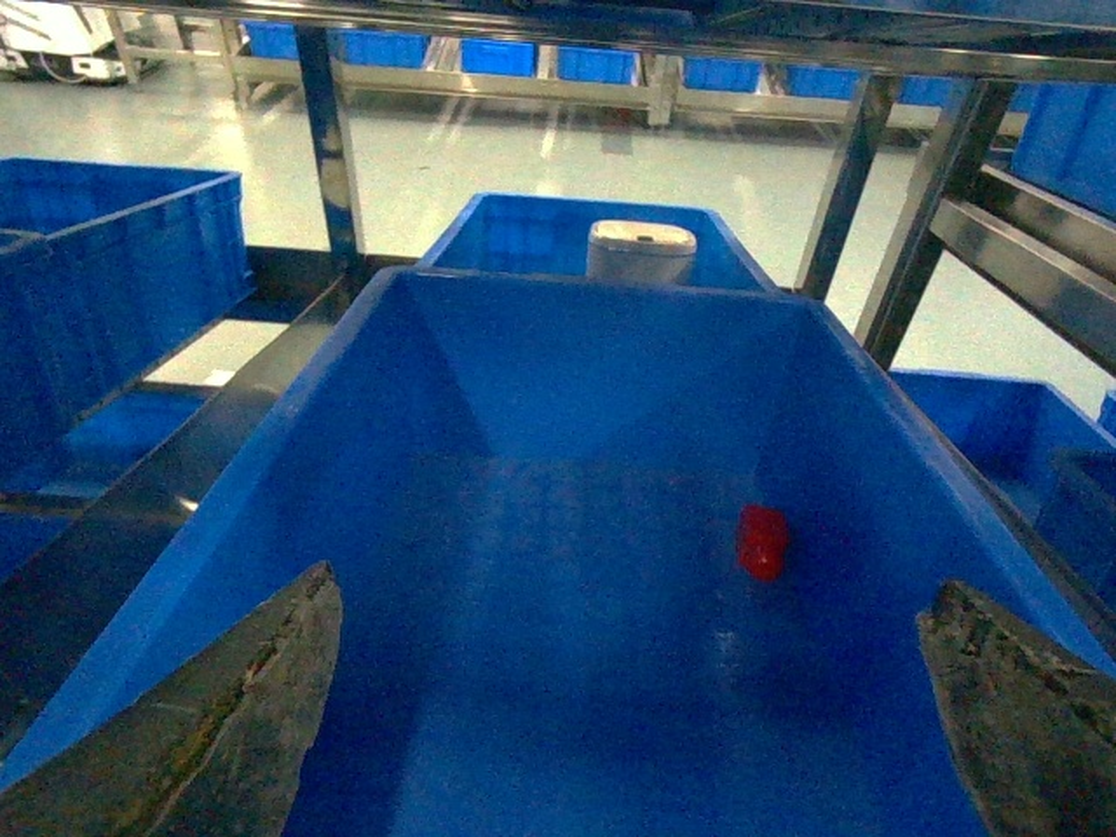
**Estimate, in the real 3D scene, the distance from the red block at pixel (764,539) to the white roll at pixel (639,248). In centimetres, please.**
Approx. 43.4 centimetres

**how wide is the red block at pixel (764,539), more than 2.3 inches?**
No

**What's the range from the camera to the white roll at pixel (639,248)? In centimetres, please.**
Approx. 82.9 centimetres

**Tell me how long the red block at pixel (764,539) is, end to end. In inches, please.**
Approx. 2.3 inches

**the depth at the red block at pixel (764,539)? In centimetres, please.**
Approx. 52.1 centimetres

